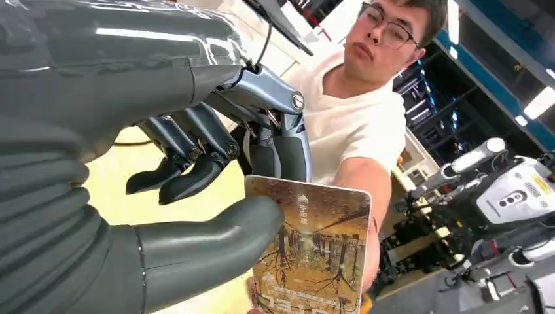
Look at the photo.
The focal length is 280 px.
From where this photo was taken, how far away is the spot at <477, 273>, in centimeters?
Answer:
about 177.3 centimeters
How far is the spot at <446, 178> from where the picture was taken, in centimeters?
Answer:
about 185.6 centimeters
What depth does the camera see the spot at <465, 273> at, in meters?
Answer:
about 1.839 meters
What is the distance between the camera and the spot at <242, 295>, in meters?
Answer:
about 0.399 meters
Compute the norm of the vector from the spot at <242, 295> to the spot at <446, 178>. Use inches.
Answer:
about 73.1 inches
